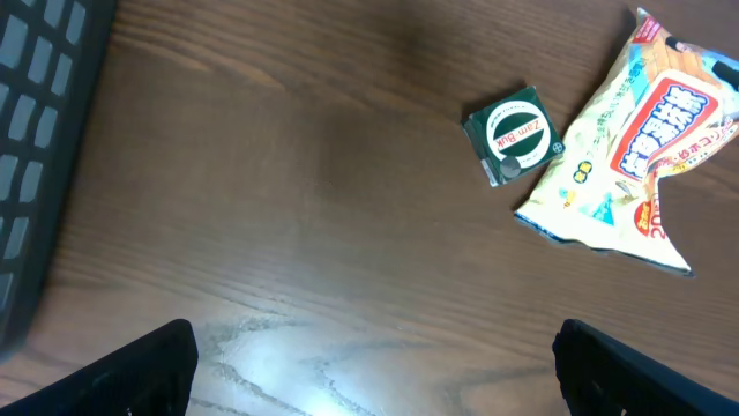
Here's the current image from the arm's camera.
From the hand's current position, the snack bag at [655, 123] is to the right.
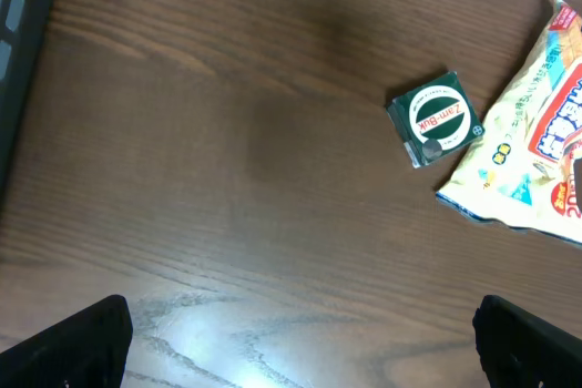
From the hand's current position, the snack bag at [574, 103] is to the right.
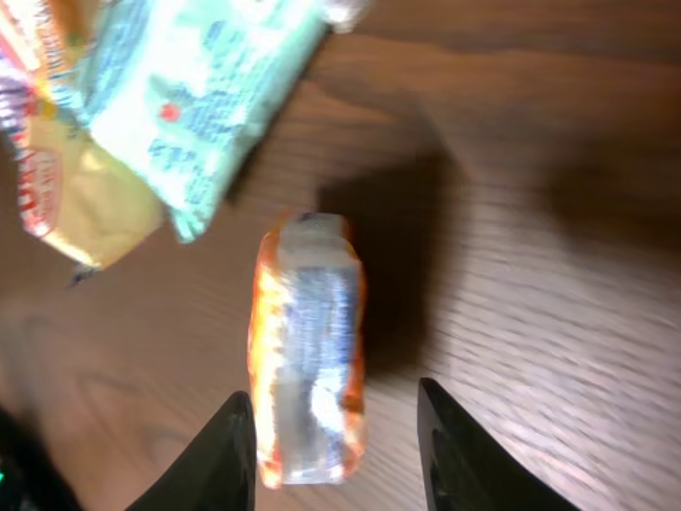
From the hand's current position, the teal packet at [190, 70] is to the left.
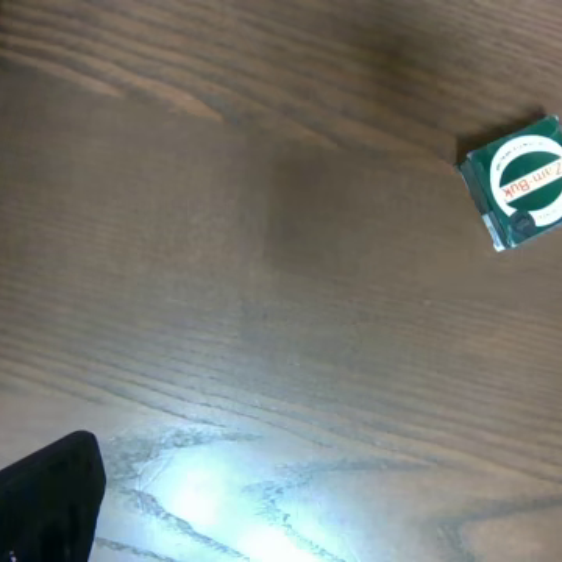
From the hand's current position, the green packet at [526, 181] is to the right.
